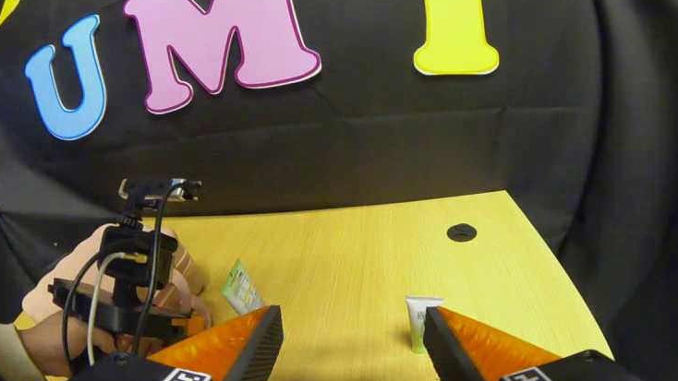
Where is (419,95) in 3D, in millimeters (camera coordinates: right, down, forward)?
(142, -190, 483)

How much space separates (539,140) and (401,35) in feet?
1.25

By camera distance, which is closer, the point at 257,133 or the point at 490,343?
the point at 490,343

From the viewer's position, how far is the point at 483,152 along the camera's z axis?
0.55 m

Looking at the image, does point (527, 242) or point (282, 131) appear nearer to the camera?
point (527, 242)

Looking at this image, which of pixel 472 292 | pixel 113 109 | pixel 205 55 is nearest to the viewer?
pixel 472 292

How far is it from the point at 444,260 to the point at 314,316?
9.05 inches

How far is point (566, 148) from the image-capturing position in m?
0.52

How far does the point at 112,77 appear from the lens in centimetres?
44.1

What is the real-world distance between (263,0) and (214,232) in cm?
56.8

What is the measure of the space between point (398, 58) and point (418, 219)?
1.143 ft

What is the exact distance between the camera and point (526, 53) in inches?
16.51

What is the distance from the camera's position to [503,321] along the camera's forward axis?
0.31m

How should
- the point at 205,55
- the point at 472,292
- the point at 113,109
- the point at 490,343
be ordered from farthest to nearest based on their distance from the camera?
1. the point at 113,109
2. the point at 205,55
3. the point at 472,292
4. the point at 490,343

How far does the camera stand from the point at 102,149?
1.811ft

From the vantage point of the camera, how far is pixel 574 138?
0.50 metres

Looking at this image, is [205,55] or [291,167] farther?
[291,167]

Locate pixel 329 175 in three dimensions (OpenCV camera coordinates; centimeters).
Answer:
(-2.0, -3.4, 59.7)

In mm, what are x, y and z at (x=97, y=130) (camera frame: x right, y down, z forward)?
(-575, -153, 513)

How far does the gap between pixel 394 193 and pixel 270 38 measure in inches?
16.63

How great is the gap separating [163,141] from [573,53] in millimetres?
895

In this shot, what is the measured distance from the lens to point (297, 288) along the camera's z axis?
45.5 cm

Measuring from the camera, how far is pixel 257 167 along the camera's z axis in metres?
0.59
